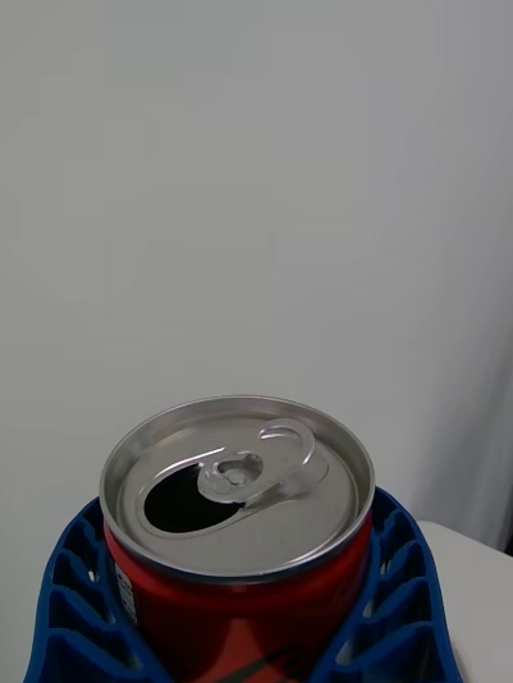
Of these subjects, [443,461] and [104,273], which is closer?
[104,273]

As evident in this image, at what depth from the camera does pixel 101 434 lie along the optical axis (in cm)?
28.5

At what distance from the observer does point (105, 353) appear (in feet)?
0.899

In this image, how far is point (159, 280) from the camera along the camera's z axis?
29.2cm

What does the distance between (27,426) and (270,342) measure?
0.195m

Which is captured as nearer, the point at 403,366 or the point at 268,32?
the point at 268,32

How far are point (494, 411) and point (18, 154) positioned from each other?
1068 millimetres

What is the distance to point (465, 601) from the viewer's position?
2.194 feet

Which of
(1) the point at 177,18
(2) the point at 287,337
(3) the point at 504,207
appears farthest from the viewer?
(3) the point at 504,207

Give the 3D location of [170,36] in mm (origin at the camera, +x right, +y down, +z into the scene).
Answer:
(-46, -163, 259)

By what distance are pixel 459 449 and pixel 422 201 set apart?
53.2cm

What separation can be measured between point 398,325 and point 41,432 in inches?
16.83

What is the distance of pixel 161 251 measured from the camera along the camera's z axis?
28.8 cm

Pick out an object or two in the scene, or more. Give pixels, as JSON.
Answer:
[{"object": "red can", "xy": [241, 551]}]

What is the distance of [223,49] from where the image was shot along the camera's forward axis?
0.949 ft

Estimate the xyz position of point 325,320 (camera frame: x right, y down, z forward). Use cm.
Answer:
(6.1, -1.9, 45.0)

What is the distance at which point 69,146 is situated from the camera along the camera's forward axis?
230 millimetres

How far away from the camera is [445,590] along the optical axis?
27.01 inches
